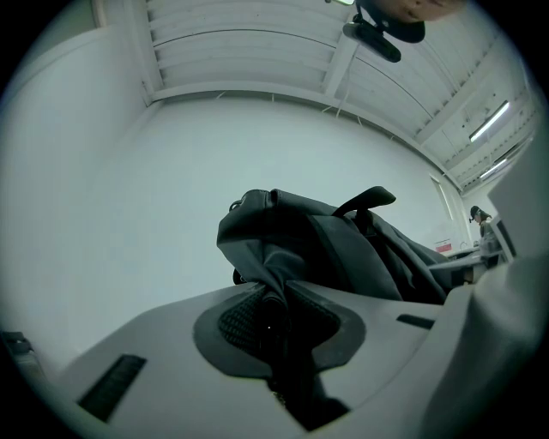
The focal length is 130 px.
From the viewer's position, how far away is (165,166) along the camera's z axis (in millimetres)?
615

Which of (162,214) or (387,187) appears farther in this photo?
(387,187)

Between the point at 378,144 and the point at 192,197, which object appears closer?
the point at 192,197

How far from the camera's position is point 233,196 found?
61.8 cm

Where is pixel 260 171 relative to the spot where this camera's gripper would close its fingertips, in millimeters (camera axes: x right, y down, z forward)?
(-90, -320, 586)

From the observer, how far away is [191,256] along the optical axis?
491 millimetres

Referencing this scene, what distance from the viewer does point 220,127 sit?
2.599 ft

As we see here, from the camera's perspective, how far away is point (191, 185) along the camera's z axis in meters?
0.603

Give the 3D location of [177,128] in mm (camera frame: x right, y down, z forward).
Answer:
(-756, -715, 743)

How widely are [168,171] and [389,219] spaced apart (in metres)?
1.478

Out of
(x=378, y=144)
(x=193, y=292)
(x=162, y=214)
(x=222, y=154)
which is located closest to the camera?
(x=193, y=292)

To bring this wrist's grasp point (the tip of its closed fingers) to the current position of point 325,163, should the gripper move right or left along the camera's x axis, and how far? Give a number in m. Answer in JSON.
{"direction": "right", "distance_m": 0.338}

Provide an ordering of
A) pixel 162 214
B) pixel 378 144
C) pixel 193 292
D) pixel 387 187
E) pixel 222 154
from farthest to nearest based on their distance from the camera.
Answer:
pixel 378 144 → pixel 387 187 → pixel 222 154 → pixel 162 214 → pixel 193 292

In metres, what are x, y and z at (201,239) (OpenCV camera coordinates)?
(-0.326, 0.089, 0.523)

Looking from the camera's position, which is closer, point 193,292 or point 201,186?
point 193,292

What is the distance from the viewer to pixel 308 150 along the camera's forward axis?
0.830 m

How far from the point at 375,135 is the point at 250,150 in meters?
1.550

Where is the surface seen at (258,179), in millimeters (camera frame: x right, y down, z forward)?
(-88, -215, 676)

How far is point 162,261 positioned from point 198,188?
15.62 inches

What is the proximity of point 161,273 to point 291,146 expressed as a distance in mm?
1035

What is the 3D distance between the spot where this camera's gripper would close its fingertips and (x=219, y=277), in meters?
0.482

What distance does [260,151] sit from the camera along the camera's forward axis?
0.754 meters

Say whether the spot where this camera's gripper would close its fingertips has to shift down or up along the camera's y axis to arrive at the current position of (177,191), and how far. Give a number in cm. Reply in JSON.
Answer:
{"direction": "up", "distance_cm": 19.9}

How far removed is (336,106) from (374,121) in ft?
1.834

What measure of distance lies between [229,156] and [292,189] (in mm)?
421

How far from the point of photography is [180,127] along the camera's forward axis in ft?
2.461

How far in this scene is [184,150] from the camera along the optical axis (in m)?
0.676
